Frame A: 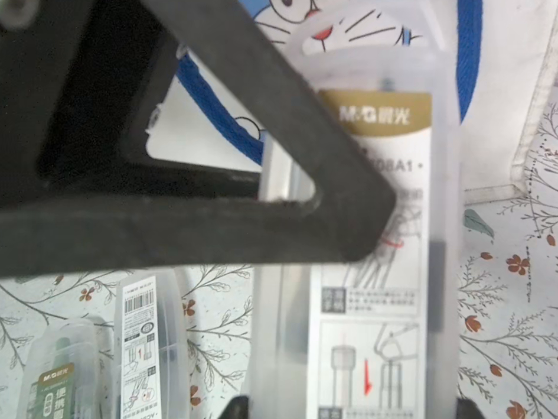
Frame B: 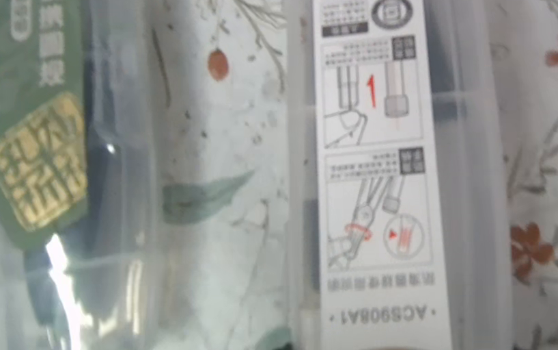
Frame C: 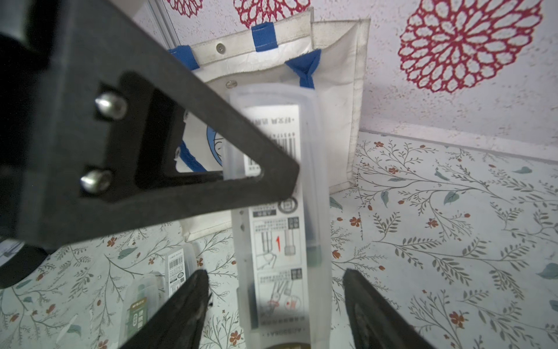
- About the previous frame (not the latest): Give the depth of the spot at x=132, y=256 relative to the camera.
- 11.9 cm
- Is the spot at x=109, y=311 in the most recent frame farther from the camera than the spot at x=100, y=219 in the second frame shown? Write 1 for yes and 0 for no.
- 1
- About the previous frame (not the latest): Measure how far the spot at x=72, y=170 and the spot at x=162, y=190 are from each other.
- 2.2 cm
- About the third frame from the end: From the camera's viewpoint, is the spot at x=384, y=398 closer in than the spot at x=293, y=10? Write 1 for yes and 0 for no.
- 1
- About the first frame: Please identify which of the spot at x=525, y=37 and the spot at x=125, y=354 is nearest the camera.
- the spot at x=525, y=37
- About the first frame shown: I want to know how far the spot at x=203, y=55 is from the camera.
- 6.4 cm
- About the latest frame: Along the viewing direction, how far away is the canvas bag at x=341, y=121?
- 28.7 cm
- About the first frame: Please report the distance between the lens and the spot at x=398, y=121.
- 8.6 cm
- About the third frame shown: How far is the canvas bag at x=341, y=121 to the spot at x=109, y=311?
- 42.5 cm
